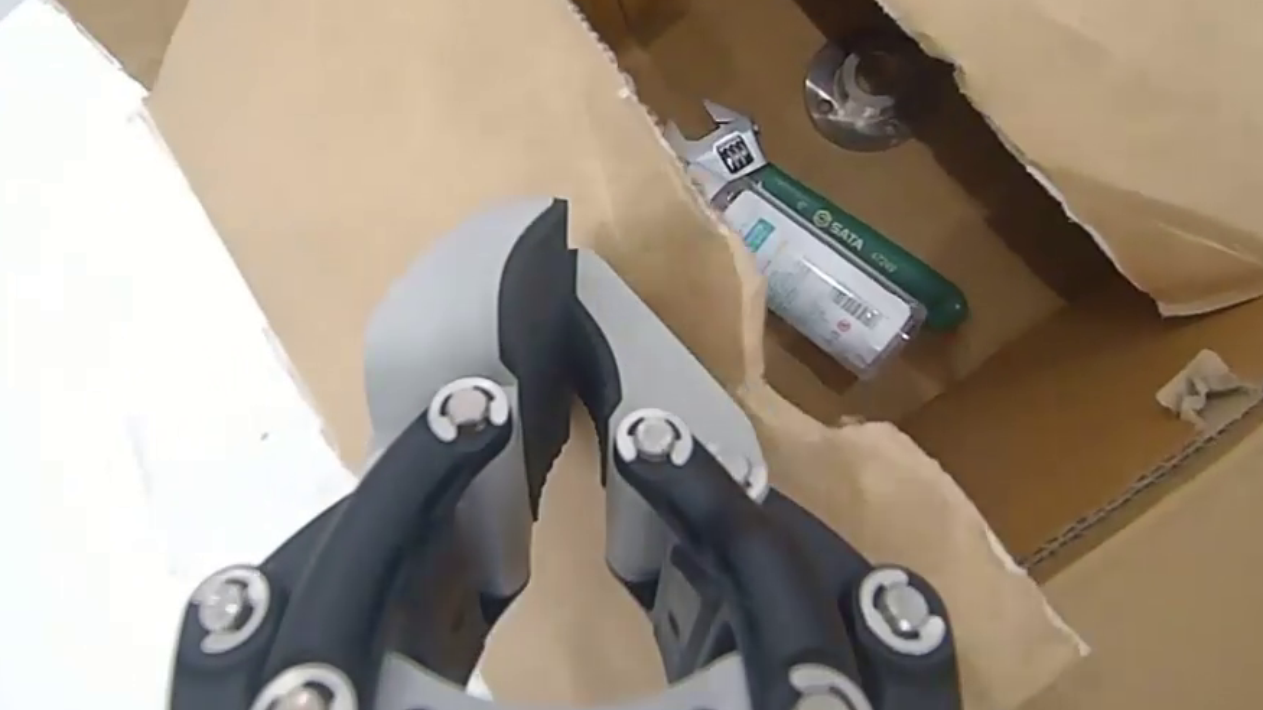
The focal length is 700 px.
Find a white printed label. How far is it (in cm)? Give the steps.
Position in the image: (822, 292)
Edges: (780, 316), (831, 247)
Size in pixels = √((831 − 780)² + (316 − 247)²) = 86 px
Real size ≈ 3.5 cm
Depth = focal length × real size / size in pixels = 700 × 3.5 / 86 = 28.5 cm
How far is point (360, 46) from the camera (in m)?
0.177
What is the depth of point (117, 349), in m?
0.381
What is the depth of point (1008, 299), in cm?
29.4
